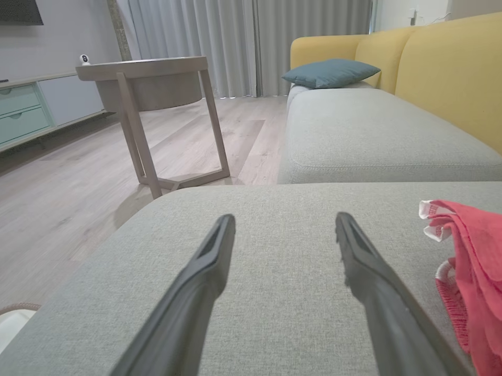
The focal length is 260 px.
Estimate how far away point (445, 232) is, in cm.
20.9
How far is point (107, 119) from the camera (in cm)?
271.6
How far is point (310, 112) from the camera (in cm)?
97.4
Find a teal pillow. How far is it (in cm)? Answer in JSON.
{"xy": [331, 73], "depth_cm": 154.8}
